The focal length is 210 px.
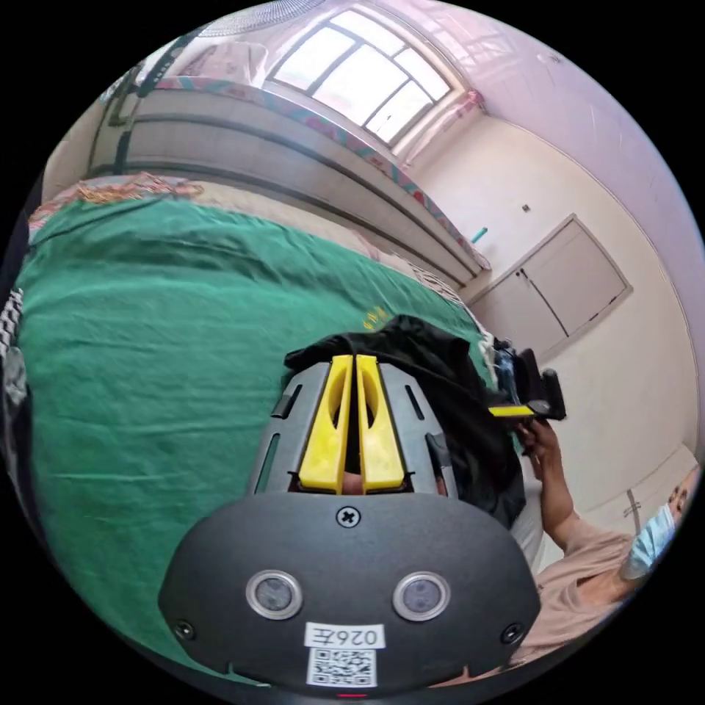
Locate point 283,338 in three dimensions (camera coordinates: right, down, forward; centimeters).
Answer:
(-11.5, -3.4, 31.5)

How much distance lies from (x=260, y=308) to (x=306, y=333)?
3.53 inches

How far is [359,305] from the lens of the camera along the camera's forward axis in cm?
49.9

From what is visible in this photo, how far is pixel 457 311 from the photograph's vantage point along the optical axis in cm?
98.9

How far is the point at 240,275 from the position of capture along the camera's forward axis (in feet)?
1.08

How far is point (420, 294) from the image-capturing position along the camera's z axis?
760 mm

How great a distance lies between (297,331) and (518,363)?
3.139 ft

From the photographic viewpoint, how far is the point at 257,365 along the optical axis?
0.27 m

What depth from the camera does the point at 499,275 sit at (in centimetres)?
219.3

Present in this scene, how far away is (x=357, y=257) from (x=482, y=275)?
2583 millimetres

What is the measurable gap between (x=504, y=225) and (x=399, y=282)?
106.38 inches

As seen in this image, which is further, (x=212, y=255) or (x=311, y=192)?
(x=311, y=192)

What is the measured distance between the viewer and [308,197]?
3.290 feet

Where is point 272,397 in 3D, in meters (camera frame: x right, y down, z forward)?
(-0.110, 0.049, 0.256)

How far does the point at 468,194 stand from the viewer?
217.8 cm

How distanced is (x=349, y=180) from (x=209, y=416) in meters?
1.40

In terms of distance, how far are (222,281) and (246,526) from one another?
0.37m

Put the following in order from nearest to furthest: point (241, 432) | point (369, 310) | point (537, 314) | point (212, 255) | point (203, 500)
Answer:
1. point (203, 500)
2. point (241, 432)
3. point (212, 255)
4. point (369, 310)
5. point (537, 314)

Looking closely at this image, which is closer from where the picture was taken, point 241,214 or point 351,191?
point 241,214

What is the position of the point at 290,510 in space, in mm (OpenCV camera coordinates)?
(-18, 42, 47)

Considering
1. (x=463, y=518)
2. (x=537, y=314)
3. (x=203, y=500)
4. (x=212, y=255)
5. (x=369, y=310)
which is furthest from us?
(x=537, y=314)

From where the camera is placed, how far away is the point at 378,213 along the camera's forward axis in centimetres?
125.3

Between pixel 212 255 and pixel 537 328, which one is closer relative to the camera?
pixel 212 255
